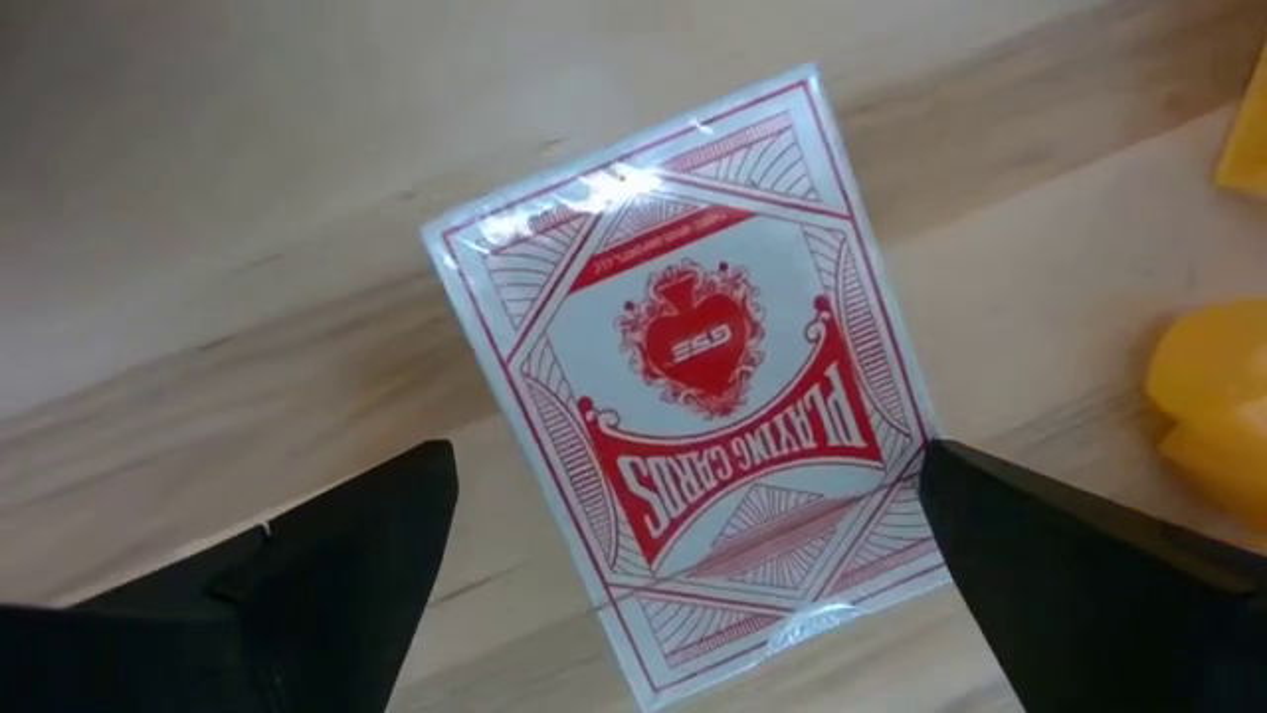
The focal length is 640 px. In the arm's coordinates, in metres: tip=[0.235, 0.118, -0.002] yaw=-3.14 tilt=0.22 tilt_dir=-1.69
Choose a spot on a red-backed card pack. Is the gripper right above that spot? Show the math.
Red-backed card pack: at (691, 377)
Where the gripper would land: (689, 454)
Offset right in the image ≈ 0.000 m
Offset up in the image ≈ 0.015 m
Image right, in the arm's axes = (cos(yaw), sin(yaw)) = (cos(-3.14), sin(-3.14)) = (-1.000, -0.002)
Image up, in the arm's axes = (-sin(yaw), cos(yaw)) = (0.002, -1.000)
Move = offset right × image right + offset up × image up = 0.000 × (-1.000, -0.002) + 0.015 × (0.002, -1.000) = (0.000, -0.015) m
Target = tip + move = (0.235, 0.118) + (0.000, -0.015) = (0.235, 0.103) m
Distance to move = √(0.000² + (-0.015)²) = 0.015 m
Lined up (within 0.02 m)? 0.015 < 0.02, so yes
